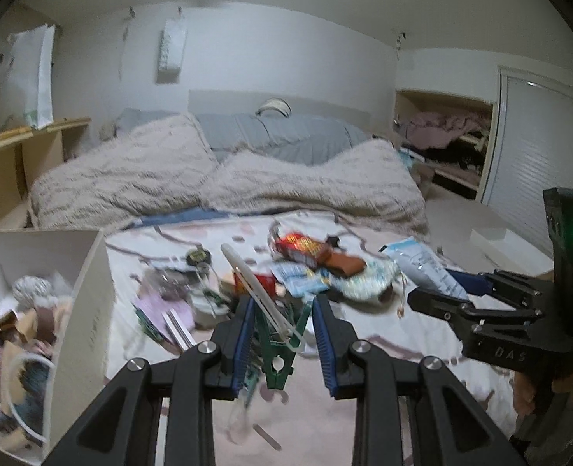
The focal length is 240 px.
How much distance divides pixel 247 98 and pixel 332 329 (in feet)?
4.332

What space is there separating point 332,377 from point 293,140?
1014mm

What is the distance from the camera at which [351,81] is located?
4.244ft

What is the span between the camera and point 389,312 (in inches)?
13.49

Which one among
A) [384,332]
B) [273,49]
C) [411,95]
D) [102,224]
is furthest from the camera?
[411,95]

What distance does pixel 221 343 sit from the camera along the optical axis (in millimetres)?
80

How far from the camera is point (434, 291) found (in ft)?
0.500

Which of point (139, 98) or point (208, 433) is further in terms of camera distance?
point (139, 98)

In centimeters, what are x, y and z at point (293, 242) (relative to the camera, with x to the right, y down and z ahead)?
(1.3, 1.8, 43.7)

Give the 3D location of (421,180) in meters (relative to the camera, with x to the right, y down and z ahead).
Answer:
(0.609, -0.242, 0.943)

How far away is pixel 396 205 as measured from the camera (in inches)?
24.45

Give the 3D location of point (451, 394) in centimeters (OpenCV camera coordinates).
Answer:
(5.1, 4.9, 4.8)

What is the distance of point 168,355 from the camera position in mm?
238

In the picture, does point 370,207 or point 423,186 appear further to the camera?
point 423,186

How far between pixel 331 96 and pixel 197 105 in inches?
31.40

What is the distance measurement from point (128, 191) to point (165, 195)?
0.113 meters

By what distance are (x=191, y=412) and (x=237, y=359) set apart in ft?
0.091

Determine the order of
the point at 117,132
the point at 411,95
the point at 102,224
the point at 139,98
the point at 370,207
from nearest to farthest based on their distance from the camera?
the point at 102,224
the point at 370,207
the point at 117,132
the point at 139,98
the point at 411,95

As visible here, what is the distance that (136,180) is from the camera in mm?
555

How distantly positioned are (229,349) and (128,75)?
1.375 meters

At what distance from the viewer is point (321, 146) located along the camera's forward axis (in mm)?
1021

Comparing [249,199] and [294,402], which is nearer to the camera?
[294,402]

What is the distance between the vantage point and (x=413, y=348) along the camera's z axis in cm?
27.5
